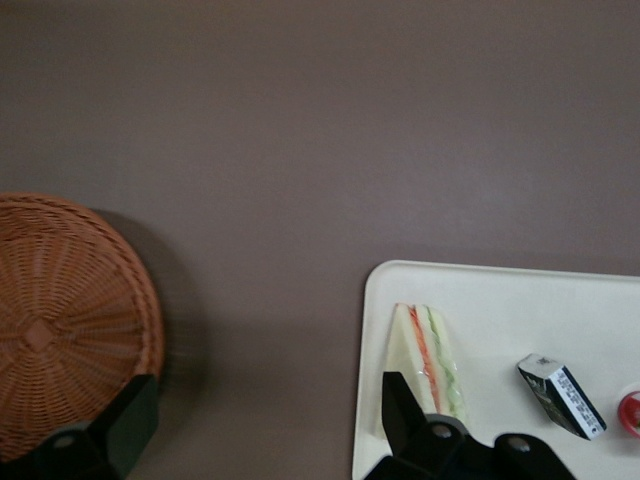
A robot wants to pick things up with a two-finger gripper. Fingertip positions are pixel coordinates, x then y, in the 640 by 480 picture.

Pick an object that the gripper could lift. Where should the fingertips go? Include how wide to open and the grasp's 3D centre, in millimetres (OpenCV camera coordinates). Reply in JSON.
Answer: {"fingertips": [[527, 396], [587, 390]], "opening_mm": 62, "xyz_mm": [241, 152, 395]}

